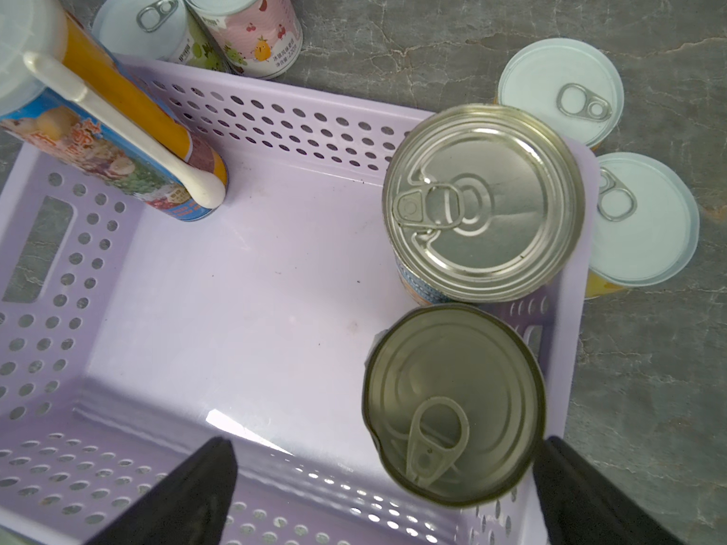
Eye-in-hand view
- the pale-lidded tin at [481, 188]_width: 8.4 cm
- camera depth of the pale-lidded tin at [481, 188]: 13.9 cm
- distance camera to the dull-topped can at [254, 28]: 24.6 cm
